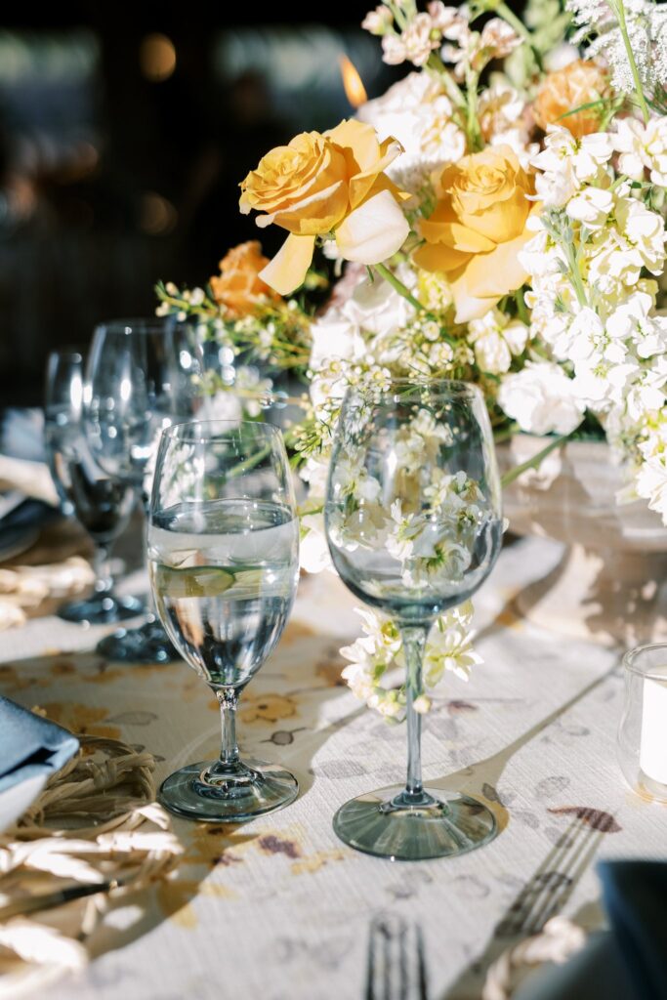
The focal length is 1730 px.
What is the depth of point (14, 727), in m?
0.763
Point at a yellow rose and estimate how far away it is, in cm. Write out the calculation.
Location: (478, 230)
Edges: (464, 322), (492, 146)
Span in pixels = √((492 - 464)² + (322 - 146)²) = 178 px
Actual span ≈ 9.4 cm
Distance from the camera = focal length · actual span / span in pixels = 1730 · 9.4 / 178 = 91.4 cm
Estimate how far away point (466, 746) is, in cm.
89.4
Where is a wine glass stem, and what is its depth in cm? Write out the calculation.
Location: (411, 695)
Edges: (413, 625), (413, 797)
Span in pixels = 797 - 625 = 172 px
Actual span ≈ 7.9 cm
Distance from the camera = focal length · actual span / span in pixels = 1730 · 7.9 / 172 = 79.5 cm
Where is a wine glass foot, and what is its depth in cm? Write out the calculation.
Location: (415, 824)
Edges: (333, 824), (495, 824)
Span in pixels = 495 - 333 = 162 px
Actual span ≈ 7.4 cm
Distance from the camera = focal length · actual span / span in pixels = 1730 · 7.4 / 162 = 79.0 cm
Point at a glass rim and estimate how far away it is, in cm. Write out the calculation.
Location: (419, 384)
Edges: (347, 388), (478, 386)
Span in pixels = √((478 - 347)² + (388 - 386)²) = 131 px
Actual span ≈ 5.8 cm
Distance from the camera = focal length · actual span / span in pixels = 1730 · 5.8 / 131 = 76.6 cm
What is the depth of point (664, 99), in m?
0.898
